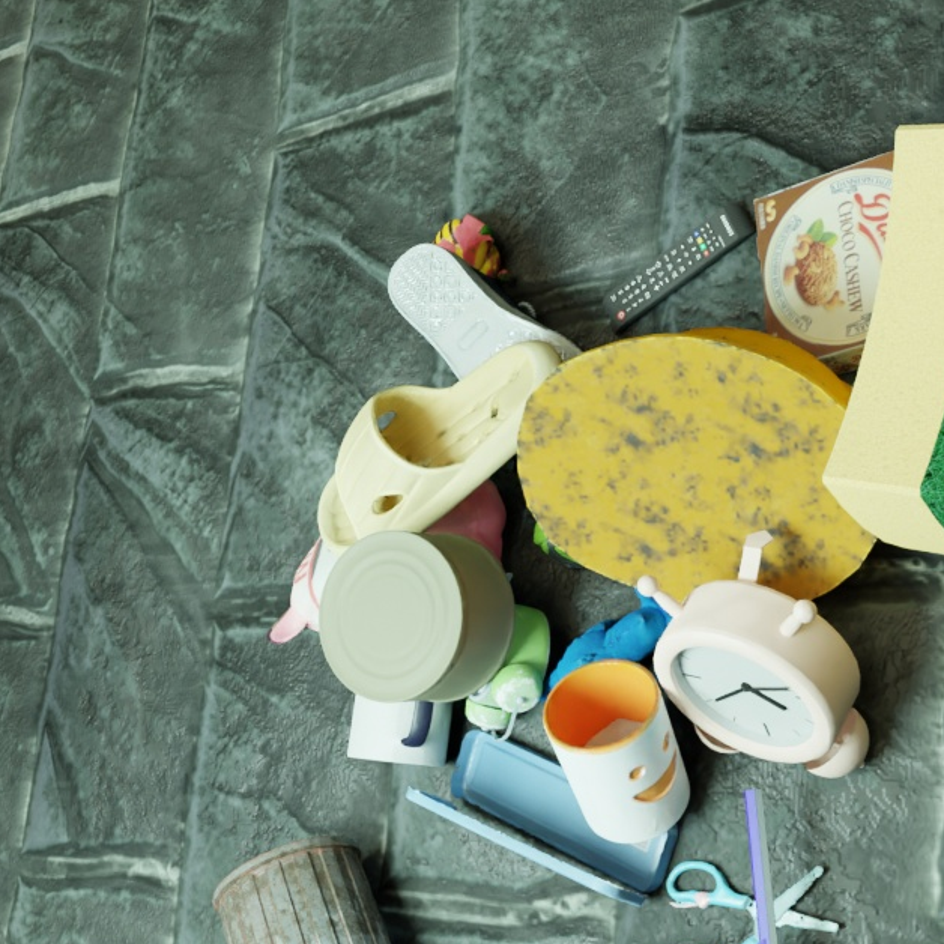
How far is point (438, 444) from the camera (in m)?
1.030
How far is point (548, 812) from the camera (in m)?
0.991
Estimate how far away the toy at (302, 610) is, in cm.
115.7
